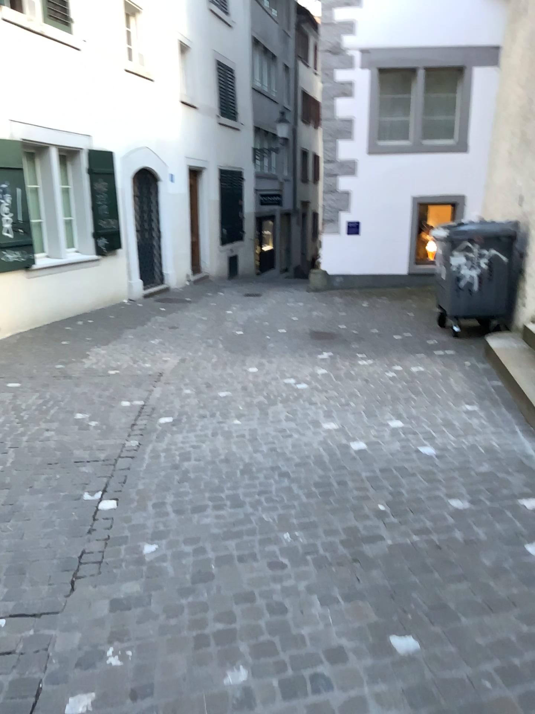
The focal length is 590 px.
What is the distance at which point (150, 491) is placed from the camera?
3.48 m

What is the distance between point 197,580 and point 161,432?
6.79 feet

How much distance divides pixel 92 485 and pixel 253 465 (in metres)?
0.99

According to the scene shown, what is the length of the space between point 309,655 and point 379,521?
1012 millimetres

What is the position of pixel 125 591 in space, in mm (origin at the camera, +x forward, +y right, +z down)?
(2469, -585, 1005)

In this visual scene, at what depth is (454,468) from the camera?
3.46 m

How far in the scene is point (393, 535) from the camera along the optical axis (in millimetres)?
2756

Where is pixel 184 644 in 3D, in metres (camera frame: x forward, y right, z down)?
(2.11, -0.29, 1.05)

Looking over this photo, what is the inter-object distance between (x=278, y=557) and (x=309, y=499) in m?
0.62

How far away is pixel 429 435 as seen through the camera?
4.03m

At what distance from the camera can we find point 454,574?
94.3 inches

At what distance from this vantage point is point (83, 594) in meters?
2.46

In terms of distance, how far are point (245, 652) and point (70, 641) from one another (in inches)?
25.7

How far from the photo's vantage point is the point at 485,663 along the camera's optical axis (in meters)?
1.89

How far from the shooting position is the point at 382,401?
484cm

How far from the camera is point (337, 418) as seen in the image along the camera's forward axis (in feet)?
14.9

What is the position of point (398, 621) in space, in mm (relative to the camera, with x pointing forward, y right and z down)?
(2123, 472, 973)
